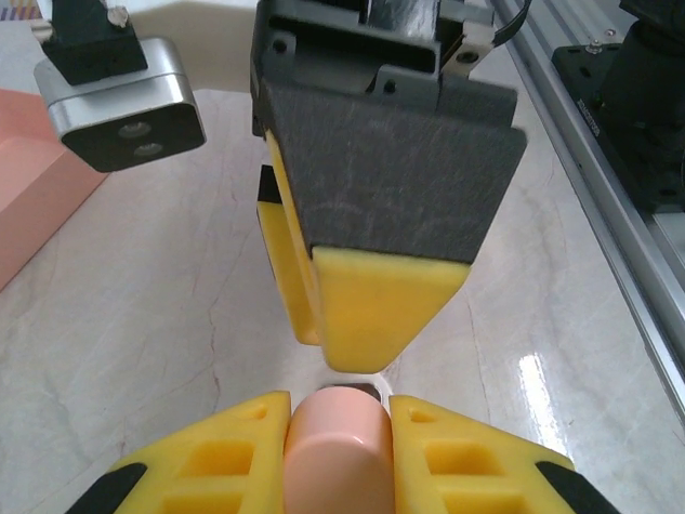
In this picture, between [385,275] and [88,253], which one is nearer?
[385,275]

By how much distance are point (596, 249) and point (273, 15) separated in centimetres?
26.0

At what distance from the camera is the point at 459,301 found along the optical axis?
25.5 cm

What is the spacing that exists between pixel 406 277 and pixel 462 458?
0.034m

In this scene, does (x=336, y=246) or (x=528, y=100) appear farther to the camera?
(x=528, y=100)

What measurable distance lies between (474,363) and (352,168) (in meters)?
0.179

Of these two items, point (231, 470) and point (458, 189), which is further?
point (458, 189)

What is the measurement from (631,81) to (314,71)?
310mm

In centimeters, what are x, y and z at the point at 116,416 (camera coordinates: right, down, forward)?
(-12.0, 8.4, 22.1)

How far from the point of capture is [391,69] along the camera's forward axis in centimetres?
9.5

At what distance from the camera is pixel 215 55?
0.135 m

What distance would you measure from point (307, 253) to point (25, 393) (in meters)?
0.235

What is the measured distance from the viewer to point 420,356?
0.773 ft

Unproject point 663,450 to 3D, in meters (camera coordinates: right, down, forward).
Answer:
(0.154, 0.093, 0.203)

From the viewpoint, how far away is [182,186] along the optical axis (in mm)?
321

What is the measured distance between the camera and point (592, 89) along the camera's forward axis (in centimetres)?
35.7

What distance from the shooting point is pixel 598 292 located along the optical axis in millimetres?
255

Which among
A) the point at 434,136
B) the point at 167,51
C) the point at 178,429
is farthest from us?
the point at 178,429

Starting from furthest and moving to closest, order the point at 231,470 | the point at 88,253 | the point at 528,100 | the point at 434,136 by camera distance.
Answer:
the point at 528,100
the point at 88,253
the point at 434,136
the point at 231,470

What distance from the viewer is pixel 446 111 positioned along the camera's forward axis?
98mm

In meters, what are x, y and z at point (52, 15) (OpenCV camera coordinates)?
(-0.076, -0.063, 0.109)

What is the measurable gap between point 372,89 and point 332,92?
0.043 feet

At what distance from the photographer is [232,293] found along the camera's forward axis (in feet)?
0.863
